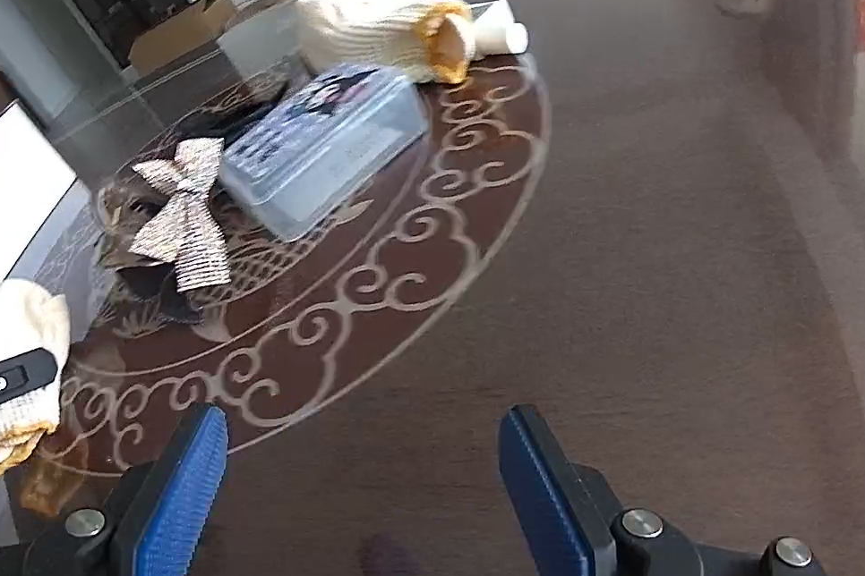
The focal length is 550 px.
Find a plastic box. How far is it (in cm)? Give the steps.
Pixel: (340, 128)
Edges: (246, 208), (403, 74)
Apparent span = sqrt((403 - 246)^2 + (208 - 74)^2) = 206 px
Actual span ≈ 9.3 cm
Depth = focal length * actual span / apparent span = 550 * 9.3 / 206 = 24.8 cm
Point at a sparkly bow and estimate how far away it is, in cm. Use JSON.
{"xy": [181, 237], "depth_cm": 22.0}
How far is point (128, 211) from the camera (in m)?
0.234
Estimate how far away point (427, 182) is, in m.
0.229
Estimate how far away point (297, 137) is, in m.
0.236
